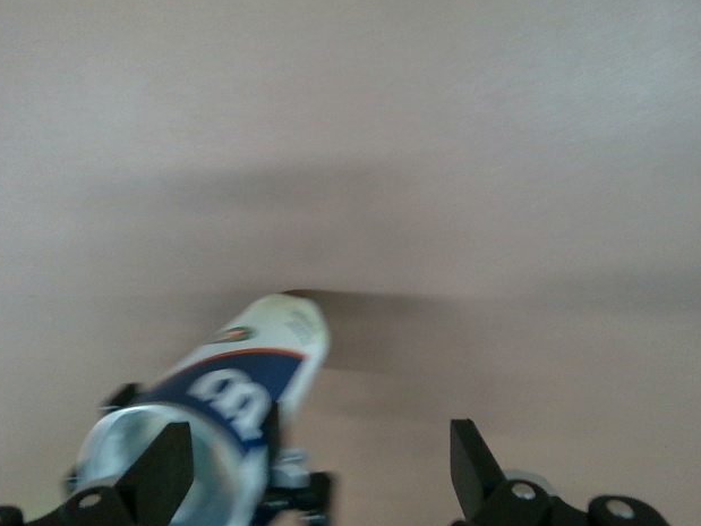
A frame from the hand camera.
> Tell me if the spot at pixel 50,308 is beyond 0.25m from the camera. Return a boolean.
true
> What distance is the spot at pixel 529,358 from the camera at?
0.358m
> Give me the depth of the spot at pixel 460,387.
0.376m
> Can you tell how far the spot at pixel 674,273 is from the camera?
0.319m
> How far is the spot at pixel 227,56 away from the spot at pixel 270,236?
0.141m
